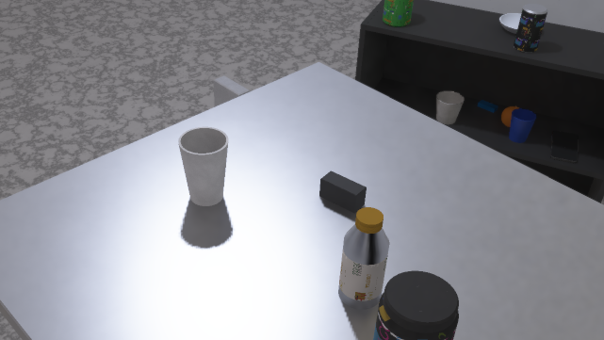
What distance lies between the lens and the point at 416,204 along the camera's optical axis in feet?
3.20

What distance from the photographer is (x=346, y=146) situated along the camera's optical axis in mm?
1086

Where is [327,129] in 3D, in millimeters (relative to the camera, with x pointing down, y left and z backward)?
(-66, -41, -1123)

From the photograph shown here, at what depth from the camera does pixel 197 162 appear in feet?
2.95

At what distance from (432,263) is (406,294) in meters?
0.22

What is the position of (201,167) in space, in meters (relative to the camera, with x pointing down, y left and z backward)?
(-0.004, 0.133, -0.903)

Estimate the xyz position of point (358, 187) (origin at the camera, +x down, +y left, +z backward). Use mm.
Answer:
(25, -77, -948)

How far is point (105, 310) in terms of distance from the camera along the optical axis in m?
0.79

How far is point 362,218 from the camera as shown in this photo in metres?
0.75

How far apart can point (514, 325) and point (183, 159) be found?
0.46 meters

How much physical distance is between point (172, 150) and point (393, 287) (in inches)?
19.74

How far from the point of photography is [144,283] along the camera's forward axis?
830 millimetres

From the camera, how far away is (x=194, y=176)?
0.92 metres

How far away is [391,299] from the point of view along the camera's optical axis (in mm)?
664

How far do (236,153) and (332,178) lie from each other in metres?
0.17

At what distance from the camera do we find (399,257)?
886 millimetres
